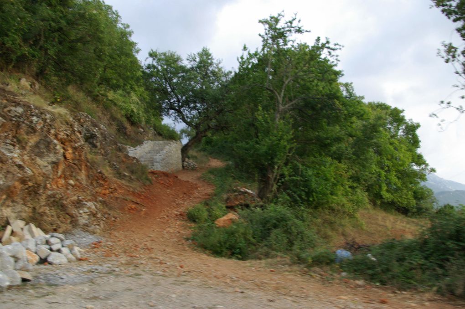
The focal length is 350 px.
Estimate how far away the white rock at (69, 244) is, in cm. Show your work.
Endpoints: (62, 241), (75, 245)
Physical size: about 31.6 cm
Apparent size = sqrt((75 - 62)^2 + (245 - 241)^2) = 14 px
Depth = focal length * physical size / apparent size = 350 * 31.6 / 14 = 790.0 cm
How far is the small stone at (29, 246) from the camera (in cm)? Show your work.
Endpoints: (21, 243), (36, 243)
Physical size: about 30.6 cm
Apparent size = 36 - 21 = 15 px
Depth = focal length * physical size / apparent size = 350 * 30.6 / 15 = 714.0 cm
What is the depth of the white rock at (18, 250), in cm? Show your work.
Endpoints: (8, 245), (26, 258)
Physical size: about 38.5 cm
Apparent size = sqrt((26 - 8)^2 + (258 - 245)^2) = 22 px
Depth = focal length * physical size / apparent size = 350 * 38.5 / 22 = 612.5 cm
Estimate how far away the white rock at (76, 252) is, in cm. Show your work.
Endpoints: (72, 247), (81, 257)
Physical size: about 29.6 cm
Apparent size = sqrt((81 - 72)^2 + (257 - 247)^2) = 13 px
Depth = focal length * physical size / apparent size = 350 * 29.6 / 13 = 796.9 cm
